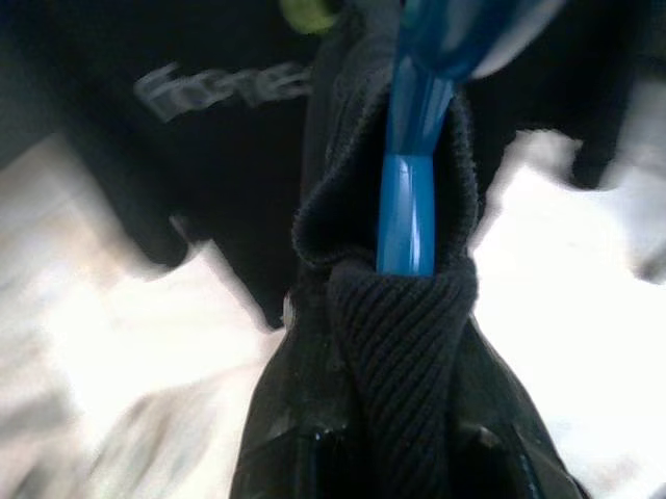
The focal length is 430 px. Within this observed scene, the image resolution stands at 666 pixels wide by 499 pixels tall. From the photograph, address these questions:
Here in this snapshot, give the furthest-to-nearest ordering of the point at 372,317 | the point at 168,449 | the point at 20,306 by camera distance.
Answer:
the point at 20,306 > the point at 168,449 > the point at 372,317

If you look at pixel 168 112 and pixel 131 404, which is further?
pixel 131 404

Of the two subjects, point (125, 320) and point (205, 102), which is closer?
point (205, 102)

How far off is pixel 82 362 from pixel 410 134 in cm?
89.8

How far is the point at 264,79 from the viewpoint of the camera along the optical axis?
9.52 inches

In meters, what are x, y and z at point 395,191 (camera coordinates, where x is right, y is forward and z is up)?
(0.009, 0.067, 0.010)

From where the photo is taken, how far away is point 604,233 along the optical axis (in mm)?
817

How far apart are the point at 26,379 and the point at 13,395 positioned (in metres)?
0.03

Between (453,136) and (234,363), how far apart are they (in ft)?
2.43

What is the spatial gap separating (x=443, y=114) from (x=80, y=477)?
0.86 m

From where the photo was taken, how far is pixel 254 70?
0.782 feet

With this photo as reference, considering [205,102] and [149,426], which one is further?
[149,426]

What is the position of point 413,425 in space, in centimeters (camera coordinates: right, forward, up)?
(1.0, 5.6, -2.3)

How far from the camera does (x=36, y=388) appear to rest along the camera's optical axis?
77.1cm

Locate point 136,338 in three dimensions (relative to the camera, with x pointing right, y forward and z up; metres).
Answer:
(-0.381, 0.792, -0.162)

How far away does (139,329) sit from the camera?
0.80 metres

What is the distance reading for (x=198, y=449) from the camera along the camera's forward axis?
68.1cm

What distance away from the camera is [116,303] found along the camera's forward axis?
2.718ft

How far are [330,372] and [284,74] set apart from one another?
0.702 feet

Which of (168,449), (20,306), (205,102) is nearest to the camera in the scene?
(205,102)

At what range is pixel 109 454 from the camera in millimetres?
699

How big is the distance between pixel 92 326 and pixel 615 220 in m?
1.04

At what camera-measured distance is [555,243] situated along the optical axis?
0.81 m
